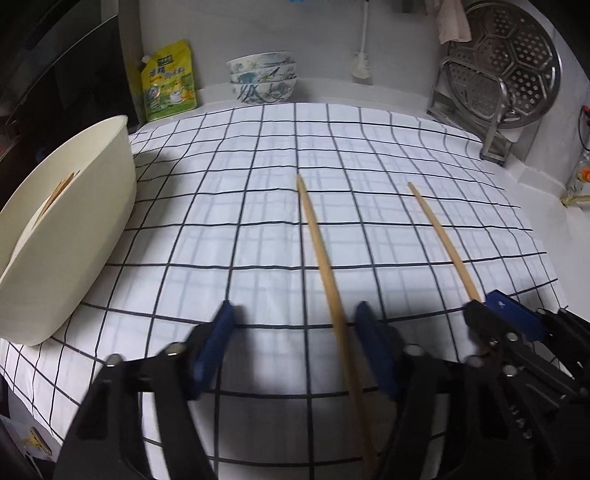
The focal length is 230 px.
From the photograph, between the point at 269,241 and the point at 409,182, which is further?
the point at 409,182

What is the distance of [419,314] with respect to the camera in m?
0.12

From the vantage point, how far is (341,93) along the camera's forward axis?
1.325 ft

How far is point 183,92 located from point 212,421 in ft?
1.76

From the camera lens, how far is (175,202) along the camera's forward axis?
0.608 feet

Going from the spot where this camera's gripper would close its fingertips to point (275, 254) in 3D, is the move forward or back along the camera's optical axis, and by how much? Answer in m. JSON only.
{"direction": "forward", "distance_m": 0.021}

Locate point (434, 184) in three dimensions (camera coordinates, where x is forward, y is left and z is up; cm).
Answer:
(21.0, -15.6, 7.1)

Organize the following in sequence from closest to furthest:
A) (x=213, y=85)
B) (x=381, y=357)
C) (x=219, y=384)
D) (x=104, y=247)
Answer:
(x=381, y=357)
(x=219, y=384)
(x=104, y=247)
(x=213, y=85)

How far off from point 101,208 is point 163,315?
0.09 metres

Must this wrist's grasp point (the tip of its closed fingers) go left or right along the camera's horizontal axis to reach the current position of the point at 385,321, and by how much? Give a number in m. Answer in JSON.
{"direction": "right", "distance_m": 0.054}

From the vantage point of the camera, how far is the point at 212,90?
384 mm

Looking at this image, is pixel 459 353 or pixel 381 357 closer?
pixel 381 357

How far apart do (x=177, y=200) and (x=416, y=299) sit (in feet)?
0.69

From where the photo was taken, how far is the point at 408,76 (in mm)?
360

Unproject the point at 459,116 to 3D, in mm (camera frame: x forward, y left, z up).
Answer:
(359, -389, 310)

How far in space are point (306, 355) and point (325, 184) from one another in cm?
14.7

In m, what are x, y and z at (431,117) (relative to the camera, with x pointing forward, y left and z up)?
(0.398, -0.326, 0.308)

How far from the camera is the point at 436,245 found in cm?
15.7

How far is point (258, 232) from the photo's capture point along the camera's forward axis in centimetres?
16.3

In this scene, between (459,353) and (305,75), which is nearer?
(459,353)

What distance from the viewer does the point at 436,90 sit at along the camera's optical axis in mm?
358

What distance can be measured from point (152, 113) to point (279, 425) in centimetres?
57.5

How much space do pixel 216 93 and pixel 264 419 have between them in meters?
0.54

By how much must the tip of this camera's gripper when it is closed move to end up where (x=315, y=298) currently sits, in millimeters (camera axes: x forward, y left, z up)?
(1, -13, 4)

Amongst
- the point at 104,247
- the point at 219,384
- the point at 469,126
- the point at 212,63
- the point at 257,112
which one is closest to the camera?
the point at 219,384

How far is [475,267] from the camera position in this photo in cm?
14.3

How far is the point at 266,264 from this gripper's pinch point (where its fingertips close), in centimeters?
3.4
